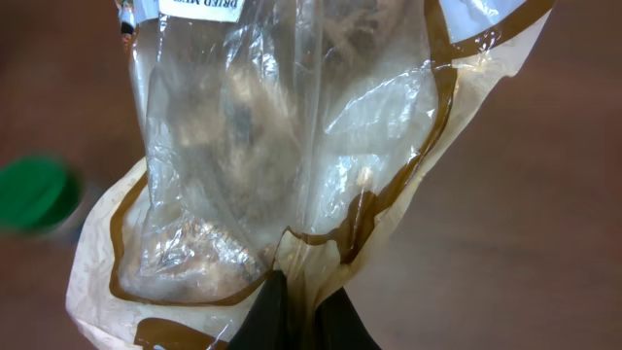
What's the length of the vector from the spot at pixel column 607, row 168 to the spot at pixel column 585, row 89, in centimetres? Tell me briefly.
About 10 cm.
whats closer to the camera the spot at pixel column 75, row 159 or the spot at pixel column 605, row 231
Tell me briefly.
The spot at pixel column 605, row 231.
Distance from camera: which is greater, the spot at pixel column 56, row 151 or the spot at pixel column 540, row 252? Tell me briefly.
Looks like the spot at pixel column 56, row 151.
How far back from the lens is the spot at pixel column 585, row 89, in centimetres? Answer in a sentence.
The camera is 37 cm from the spot at pixel column 585, row 89.
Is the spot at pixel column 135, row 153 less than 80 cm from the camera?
Yep
